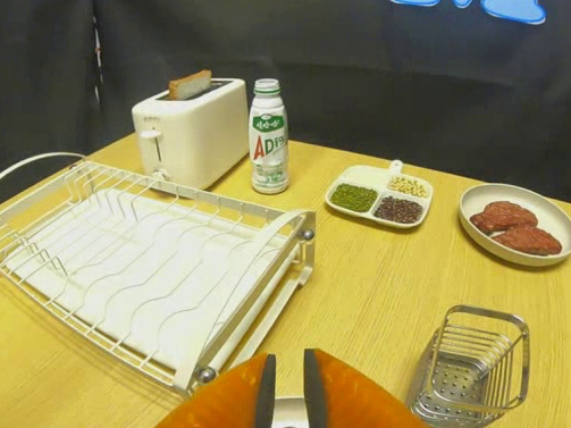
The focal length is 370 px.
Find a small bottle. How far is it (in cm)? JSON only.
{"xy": [267, 108], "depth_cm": 51.3}
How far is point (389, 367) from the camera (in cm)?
31.3
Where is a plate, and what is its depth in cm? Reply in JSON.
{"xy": [368, 176], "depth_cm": 63.1}
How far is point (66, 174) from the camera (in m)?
0.509
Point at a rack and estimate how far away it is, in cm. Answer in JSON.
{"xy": [166, 265], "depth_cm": 42.7}
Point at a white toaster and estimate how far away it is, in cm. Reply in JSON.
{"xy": [191, 131], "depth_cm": 51.9}
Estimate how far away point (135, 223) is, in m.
0.501
